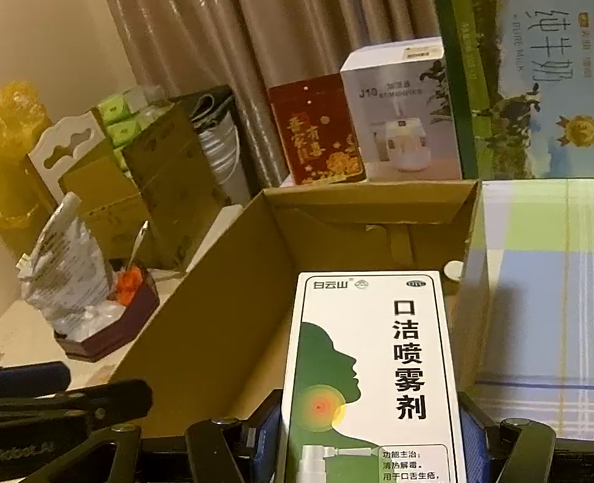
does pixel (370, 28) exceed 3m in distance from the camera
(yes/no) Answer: no
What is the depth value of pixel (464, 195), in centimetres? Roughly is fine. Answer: around 36cm
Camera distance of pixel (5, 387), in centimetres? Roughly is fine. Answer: around 19cm
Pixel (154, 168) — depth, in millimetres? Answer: around 1236mm
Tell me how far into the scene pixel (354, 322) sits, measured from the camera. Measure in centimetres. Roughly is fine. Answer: around 14cm
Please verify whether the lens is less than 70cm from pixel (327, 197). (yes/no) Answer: yes
